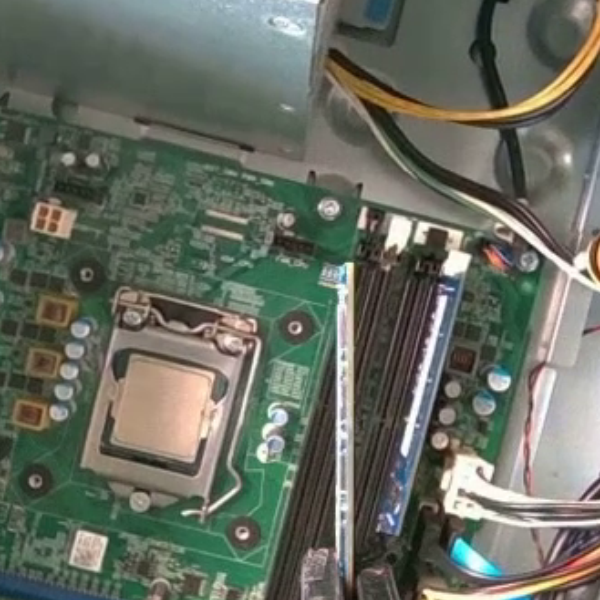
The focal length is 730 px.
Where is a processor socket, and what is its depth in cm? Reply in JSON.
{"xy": [181, 360], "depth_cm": 25.0}
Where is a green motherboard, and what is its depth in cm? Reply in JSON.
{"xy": [75, 292], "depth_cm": 25.4}
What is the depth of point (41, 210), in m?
0.24
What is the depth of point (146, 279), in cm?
25.5
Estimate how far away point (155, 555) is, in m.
0.26
